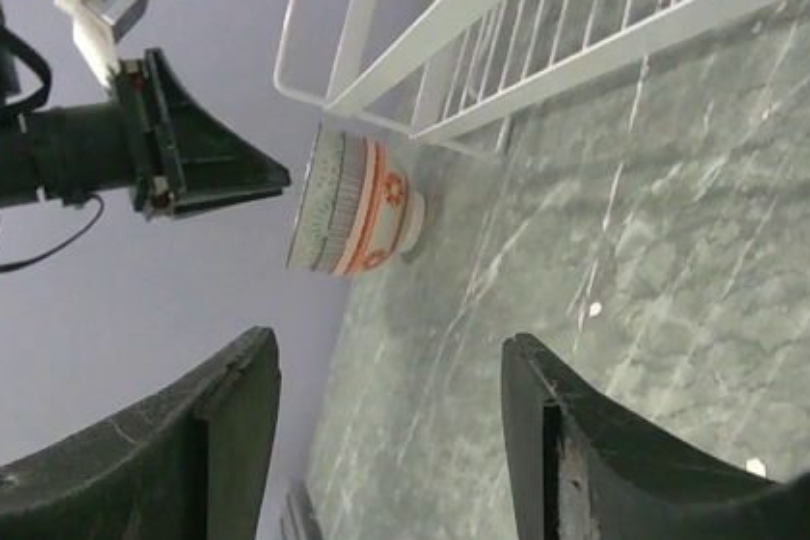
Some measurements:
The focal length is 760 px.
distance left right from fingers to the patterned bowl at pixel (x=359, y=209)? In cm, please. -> Left: 4.1 centimetres
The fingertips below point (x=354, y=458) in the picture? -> No
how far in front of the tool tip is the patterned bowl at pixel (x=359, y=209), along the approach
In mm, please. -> Around 289 millimetres
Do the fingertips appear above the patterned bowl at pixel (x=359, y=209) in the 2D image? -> No
